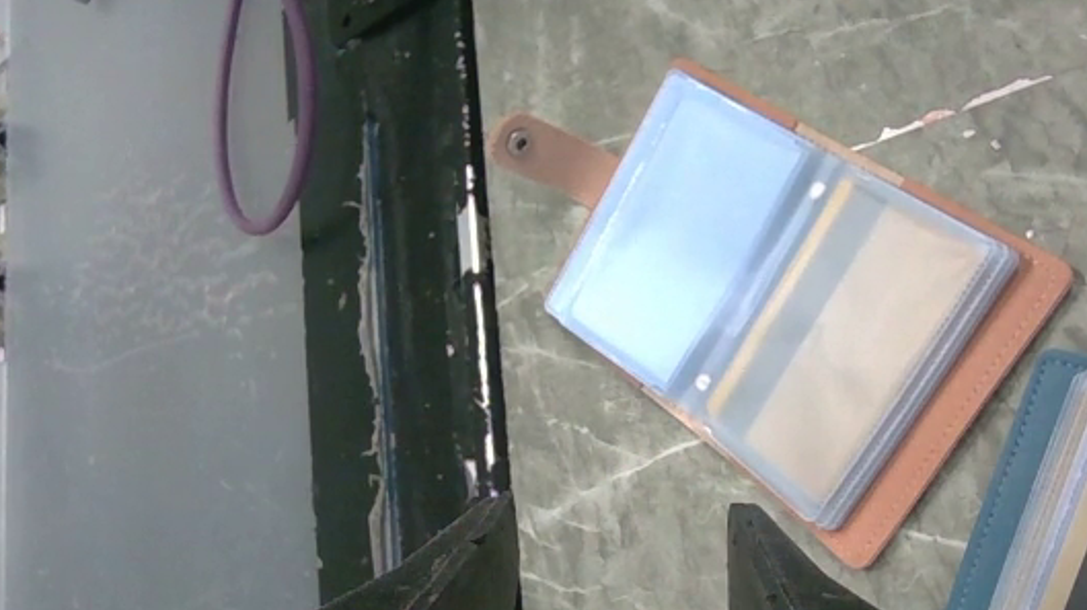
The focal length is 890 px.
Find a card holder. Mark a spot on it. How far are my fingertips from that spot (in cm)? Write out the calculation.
Where the fingertips would meet: at (616, 522), depth: about 14.9 cm
Card holder: at (818, 311), depth: about 27.1 cm
Forward = object depth - fingertip depth = 27.1 - 14.9 = 12.2 cm
Right of the fingertips: about 5.7 cm
Down from the fingertips: about -4.9 cm
Total distance = sqrt(forward^2 + right^2 + down^2) = sqrt(12.2^2 + 5.7^2 + (-4.9)^2) = 14.3 cm
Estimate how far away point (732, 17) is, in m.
0.312
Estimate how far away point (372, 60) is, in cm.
42.4
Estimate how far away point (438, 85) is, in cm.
39.8
